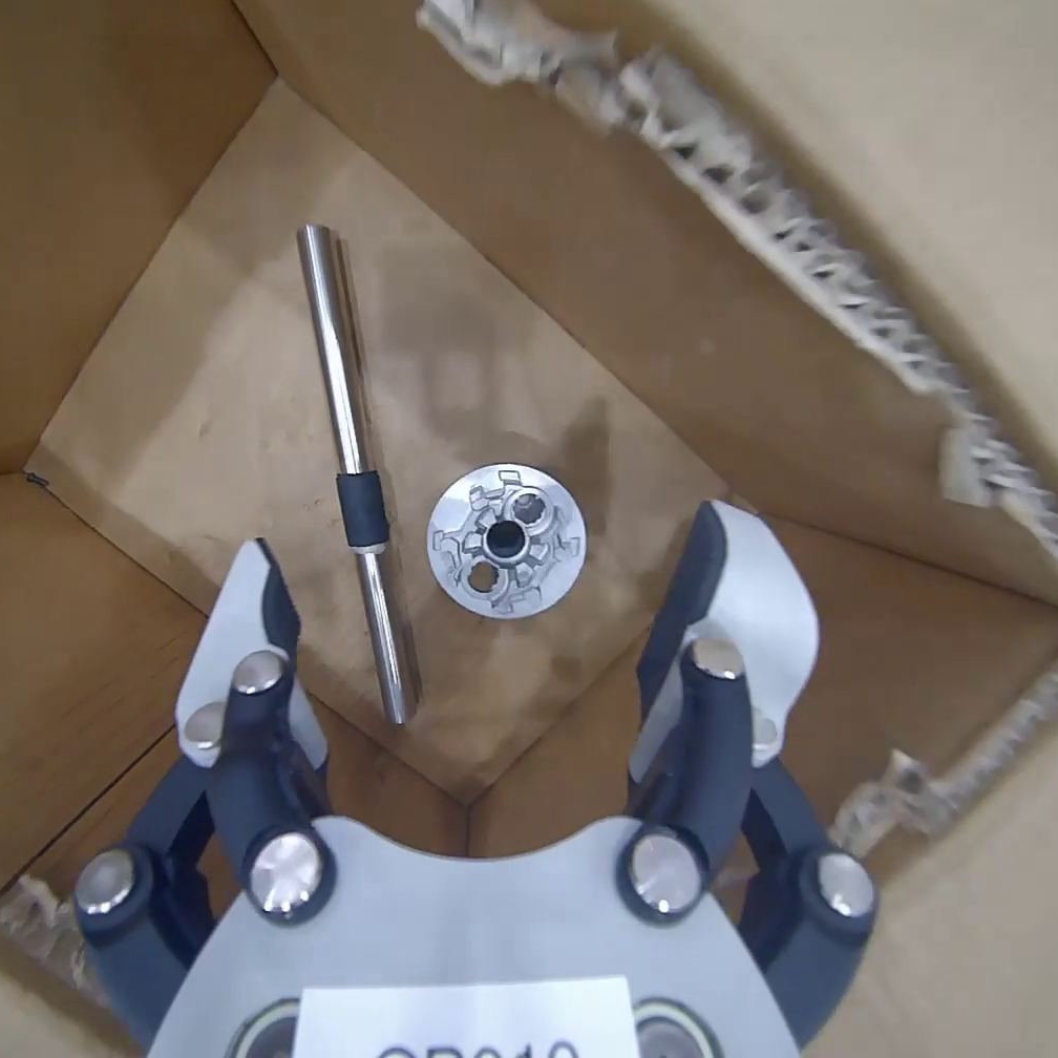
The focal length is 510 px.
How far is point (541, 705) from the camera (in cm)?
26.8
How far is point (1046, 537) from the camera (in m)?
0.090
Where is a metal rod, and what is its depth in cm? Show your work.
Position in the image: (347, 409)
Opposite edges: (315, 224), (403, 725)
Apparent span = √((403 − 315)² + (725 − 224)²) = 509 px
True span ≈ 23.2 cm
Distance = focal length × true span ÷ apparent span = 510 × 23.2 ÷ 509 = 23.2 cm
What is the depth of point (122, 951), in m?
0.061
